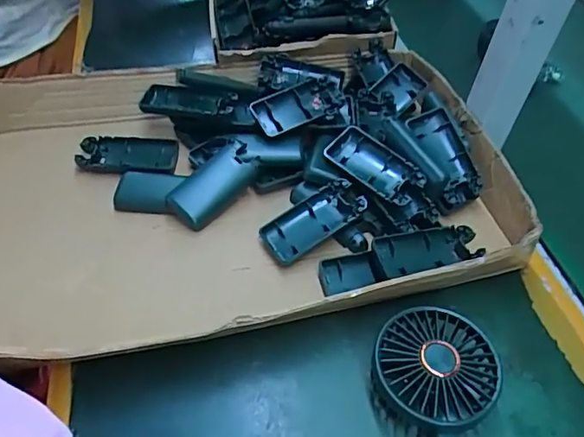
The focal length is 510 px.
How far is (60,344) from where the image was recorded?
338 millimetres

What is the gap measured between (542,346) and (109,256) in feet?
1.237

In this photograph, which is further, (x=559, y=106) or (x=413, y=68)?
(x=559, y=106)

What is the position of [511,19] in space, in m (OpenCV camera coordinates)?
(0.191, -0.174, 0.433)

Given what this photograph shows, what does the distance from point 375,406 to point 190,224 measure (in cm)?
21.9

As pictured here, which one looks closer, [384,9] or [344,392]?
[344,392]

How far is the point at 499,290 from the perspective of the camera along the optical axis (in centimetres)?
43.9

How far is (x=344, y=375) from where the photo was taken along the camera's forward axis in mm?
381

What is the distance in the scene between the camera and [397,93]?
1.836 feet

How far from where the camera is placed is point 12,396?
312mm

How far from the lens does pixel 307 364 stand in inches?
15.23

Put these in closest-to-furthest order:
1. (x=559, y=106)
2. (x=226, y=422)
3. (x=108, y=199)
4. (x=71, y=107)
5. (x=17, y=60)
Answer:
1. (x=226, y=422)
2. (x=108, y=199)
3. (x=71, y=107)
4. (x=559, y=106)
5. (x=17, y=60)

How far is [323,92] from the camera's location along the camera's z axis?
20.89 inches

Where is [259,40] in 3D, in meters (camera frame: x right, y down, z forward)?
(-0.038, -0.206, 0.590)

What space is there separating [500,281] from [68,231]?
0.393 metres

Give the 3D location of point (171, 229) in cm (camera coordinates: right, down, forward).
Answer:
(-10.9, 1.0, 46.8)

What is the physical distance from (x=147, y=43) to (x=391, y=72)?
34.2cm

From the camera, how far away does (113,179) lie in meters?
0.501

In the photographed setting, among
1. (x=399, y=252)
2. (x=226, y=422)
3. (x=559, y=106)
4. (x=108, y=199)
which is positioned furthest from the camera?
(x=559, y=106)

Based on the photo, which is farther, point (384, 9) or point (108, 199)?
point (384, 9)

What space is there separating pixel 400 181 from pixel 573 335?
19.4 cm

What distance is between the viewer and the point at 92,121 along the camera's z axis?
0.554 meters

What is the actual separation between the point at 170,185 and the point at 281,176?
0.105m
